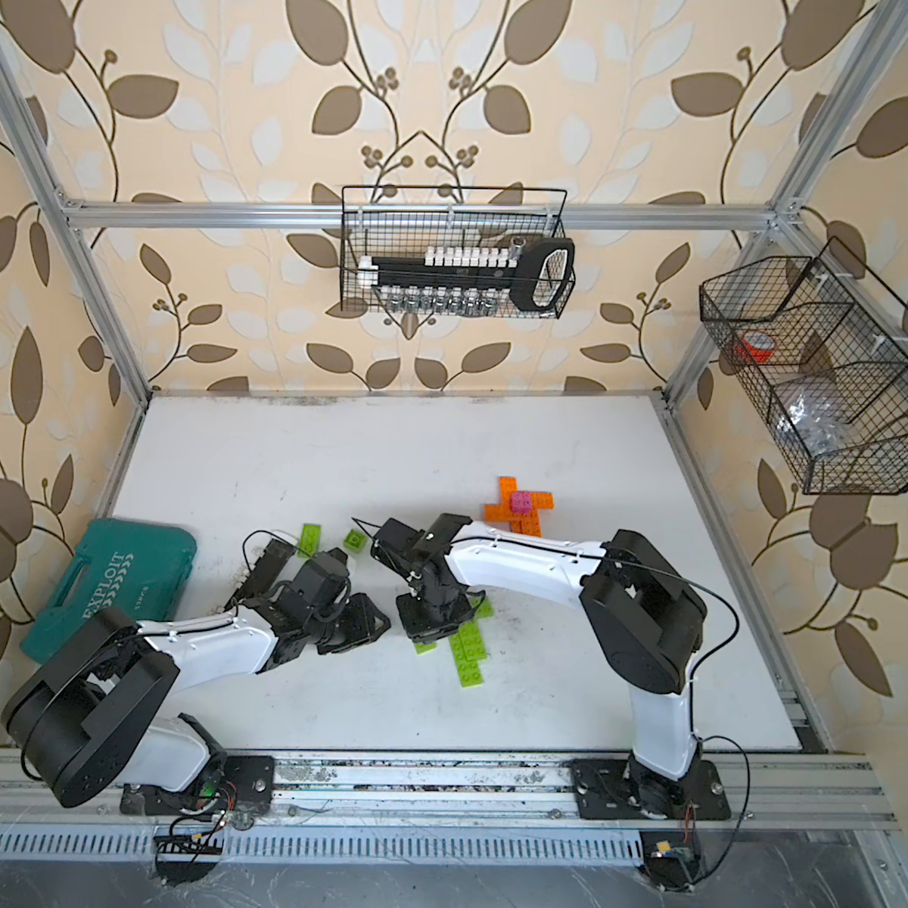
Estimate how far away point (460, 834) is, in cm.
72.4
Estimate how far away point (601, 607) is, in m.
0.486
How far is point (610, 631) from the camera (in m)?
0.496
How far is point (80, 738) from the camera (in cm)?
43.1
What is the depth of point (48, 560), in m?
0.938
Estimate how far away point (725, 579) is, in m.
0.957
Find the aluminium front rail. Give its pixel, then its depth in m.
(42, 788), 0.764 m
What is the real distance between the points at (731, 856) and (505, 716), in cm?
30.8
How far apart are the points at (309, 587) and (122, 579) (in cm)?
37.8
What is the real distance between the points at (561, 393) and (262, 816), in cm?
98.8
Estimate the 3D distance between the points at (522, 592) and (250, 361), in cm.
81.2
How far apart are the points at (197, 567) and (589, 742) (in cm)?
67.7
